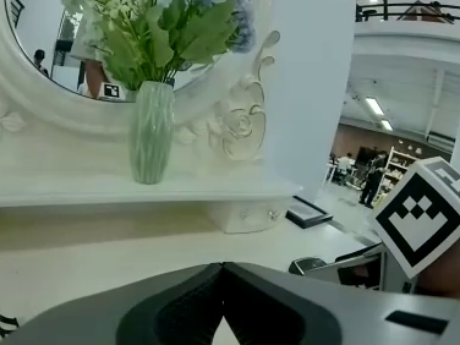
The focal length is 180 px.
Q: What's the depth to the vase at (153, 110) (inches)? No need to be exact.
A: Close to 8 inches.
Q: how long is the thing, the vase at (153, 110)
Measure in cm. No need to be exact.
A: Maybe 12 centimetres.
